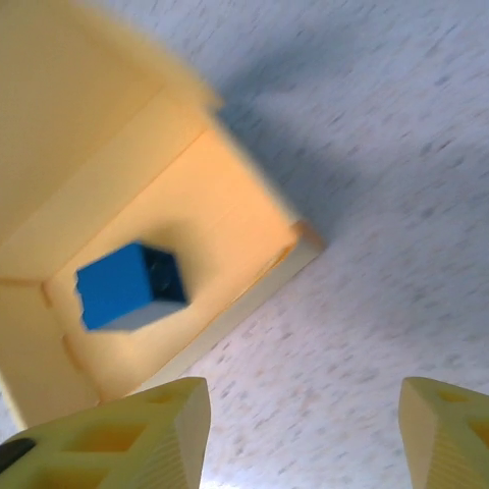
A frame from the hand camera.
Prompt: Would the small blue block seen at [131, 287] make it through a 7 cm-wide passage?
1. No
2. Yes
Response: 2

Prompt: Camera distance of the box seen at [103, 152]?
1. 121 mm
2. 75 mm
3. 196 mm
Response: 3

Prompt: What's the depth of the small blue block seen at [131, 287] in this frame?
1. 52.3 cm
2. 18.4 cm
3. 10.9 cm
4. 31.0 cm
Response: 2

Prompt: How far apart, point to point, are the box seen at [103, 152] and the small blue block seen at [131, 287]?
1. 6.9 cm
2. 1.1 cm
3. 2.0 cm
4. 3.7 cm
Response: 1

